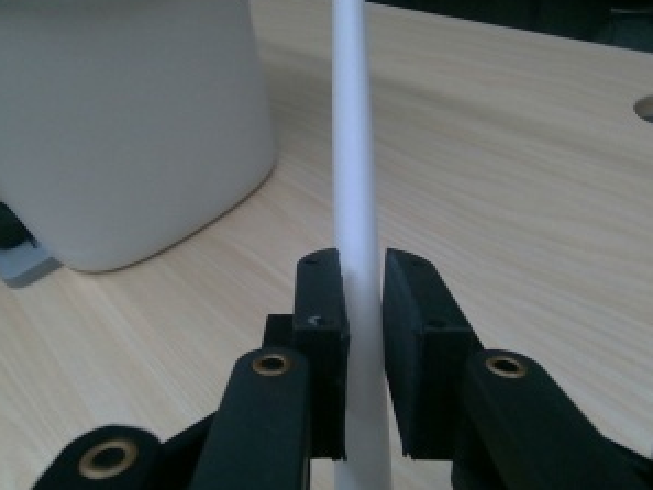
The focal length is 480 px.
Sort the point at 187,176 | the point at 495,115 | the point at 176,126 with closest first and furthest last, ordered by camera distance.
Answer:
the point at 176,126, the point at 187,176, the point at 495,115

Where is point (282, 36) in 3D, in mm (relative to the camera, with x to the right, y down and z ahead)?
(-50, -237, 542)

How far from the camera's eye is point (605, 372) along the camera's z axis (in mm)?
215

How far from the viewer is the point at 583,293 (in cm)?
24.6

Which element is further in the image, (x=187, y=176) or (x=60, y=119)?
(x=187, y=176)

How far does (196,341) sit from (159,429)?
0.049 m

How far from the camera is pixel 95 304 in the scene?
28.1 centimetres

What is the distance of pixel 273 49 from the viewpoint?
0.518m

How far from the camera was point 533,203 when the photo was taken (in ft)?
0.974

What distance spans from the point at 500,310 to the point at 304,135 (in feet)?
0.701

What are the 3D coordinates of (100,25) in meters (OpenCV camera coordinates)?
(-0.100, -0.098, 0.209)

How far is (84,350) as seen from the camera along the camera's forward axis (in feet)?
0.843

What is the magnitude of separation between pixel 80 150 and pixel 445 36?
1.260ft

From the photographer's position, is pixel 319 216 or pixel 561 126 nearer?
pixel 319 216

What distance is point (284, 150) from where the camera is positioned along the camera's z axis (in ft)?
1.222

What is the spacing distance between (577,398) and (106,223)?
0.255 meters

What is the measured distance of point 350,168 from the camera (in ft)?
0.402

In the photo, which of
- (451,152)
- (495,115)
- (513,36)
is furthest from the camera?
(513,36)

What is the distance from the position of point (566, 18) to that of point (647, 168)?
1.576 meters

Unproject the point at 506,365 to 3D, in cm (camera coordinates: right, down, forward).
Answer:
(2.6, 1.7, 6.9)

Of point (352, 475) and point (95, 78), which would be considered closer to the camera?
point (352, 475)

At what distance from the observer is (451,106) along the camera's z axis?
1.276 ft

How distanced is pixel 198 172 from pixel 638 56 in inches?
14.96
